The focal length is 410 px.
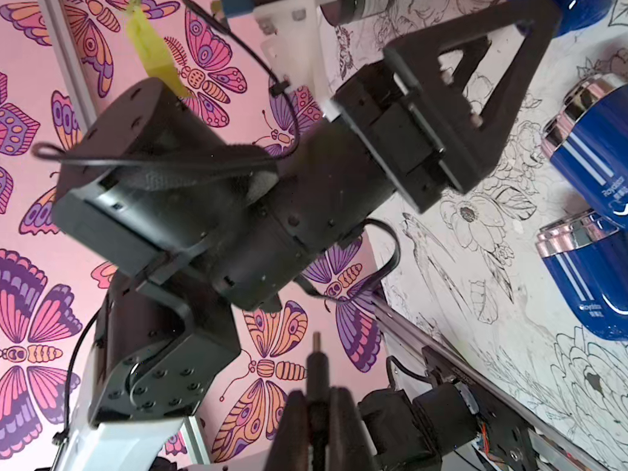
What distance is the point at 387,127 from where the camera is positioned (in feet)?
0.59

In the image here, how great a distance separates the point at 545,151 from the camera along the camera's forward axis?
231 millimetres

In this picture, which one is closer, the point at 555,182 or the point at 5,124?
the point at 555,182

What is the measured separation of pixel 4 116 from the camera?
66.3cm

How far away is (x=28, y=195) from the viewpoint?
68.7cm

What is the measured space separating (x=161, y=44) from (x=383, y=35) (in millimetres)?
316

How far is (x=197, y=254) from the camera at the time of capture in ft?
0.67

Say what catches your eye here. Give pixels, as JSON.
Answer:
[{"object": "thin black plug", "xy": [315, 361]}]

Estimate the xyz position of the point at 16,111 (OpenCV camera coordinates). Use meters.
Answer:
(-0.496, -0.194, 0.665)

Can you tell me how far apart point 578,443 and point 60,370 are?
757mm

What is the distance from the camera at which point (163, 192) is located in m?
0.18

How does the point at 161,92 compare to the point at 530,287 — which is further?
the point at 530,287

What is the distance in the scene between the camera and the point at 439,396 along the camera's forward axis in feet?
1.72

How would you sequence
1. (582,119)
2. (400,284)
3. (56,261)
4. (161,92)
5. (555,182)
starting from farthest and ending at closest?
(56,261), (400,284), (555,182), (582,119), (161,92)

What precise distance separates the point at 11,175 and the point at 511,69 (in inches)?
30.63

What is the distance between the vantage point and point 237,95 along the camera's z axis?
0.74m

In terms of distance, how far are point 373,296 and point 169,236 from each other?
0.67 meters

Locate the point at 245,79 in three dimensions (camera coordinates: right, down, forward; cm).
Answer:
(-12.8, -27.5, 73.7)
